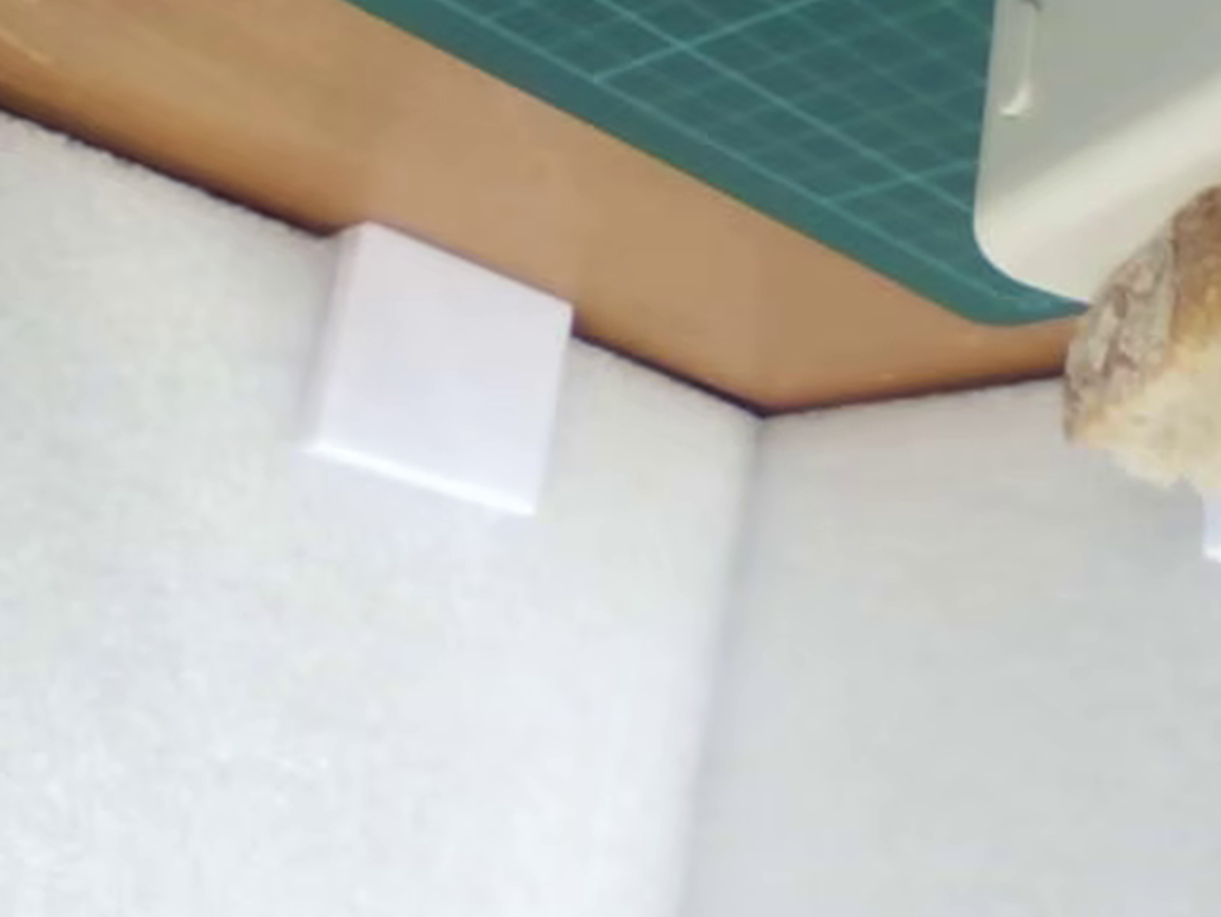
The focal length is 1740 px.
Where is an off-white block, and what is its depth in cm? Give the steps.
Location: (443, 338)
Edges: (418, 486), (458, 259)
Size in the image = sqrt((458 - 418)^2 + (486 - 259)^2) = 230 px
Physical size: about 7.0 cm
Distance from the camera = focal length * physical size / size in the image = 1740 * 7.0 / 230 = 53.0 cm
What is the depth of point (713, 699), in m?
0.61
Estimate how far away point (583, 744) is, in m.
0.57
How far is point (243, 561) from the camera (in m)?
0.49
